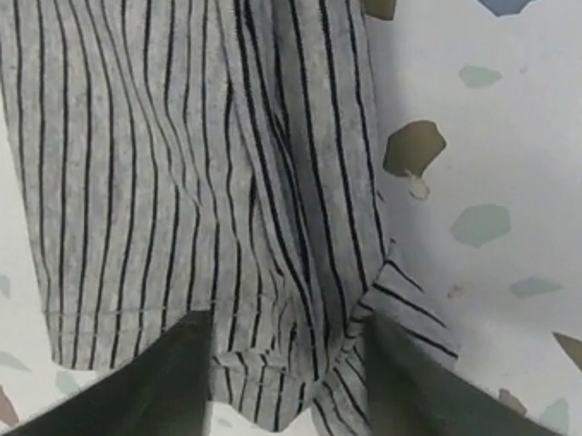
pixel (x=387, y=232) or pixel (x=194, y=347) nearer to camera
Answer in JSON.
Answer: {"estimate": "pixel (x=194, y=347)"}
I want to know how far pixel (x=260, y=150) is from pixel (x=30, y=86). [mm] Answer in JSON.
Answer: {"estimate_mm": 68}
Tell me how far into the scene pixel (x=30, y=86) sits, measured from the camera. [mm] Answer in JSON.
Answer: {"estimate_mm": 178}
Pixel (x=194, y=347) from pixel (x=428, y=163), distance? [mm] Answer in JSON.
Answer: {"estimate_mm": 73}
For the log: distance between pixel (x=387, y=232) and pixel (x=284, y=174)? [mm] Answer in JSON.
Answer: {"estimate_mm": 30}
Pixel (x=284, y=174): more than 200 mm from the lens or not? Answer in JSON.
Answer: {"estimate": false}
